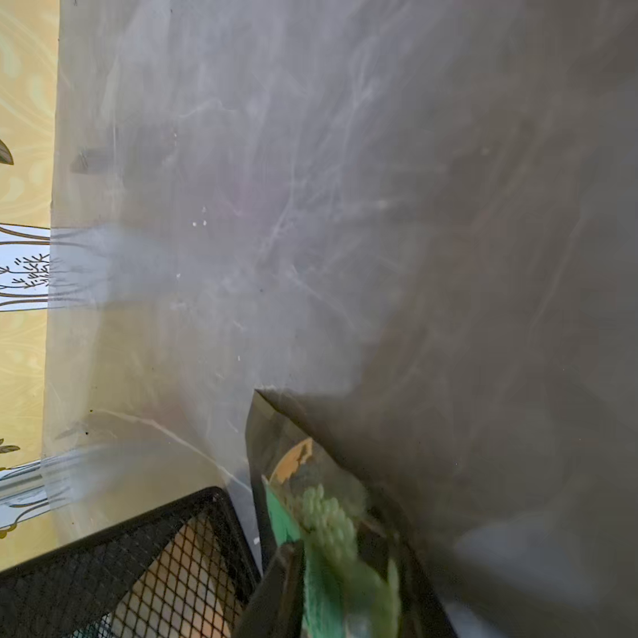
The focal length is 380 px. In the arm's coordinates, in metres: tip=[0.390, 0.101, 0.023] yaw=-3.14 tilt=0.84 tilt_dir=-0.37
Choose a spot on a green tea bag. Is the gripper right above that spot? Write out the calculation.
Green tea bag: pixel (329, 521)
Spot straight below the gripper: (339, 564)
Offset right in the picture: about -0.001 m
Offset up in the picture: about 0.011 m
Picture right, in the arm's axes = (cos(yaw), sin(yaw)) = (cos(-3.14), sin(-3.14)) = (-1.000, -0.002)
Picture up, in the arm's axes = (-sin(yaw), cos(yaw)) = (0.002, -1.000)
Move = offset right * picture right + offset up * picture up = -0.001 * (-1.000, -0.002) + 0.011 * (0.002, -1.000) = (0.001, -0.011) m
Goal = tip + move = (0.390, 0.101) + (0.001, -0.011) = (0.391, 0.090) m
Length of the move = sqrt(0.001^2 + (-0.011)^2) = 0.011 m
Lined up (within 0.02 m)? 0.011 < 0.02, so yes
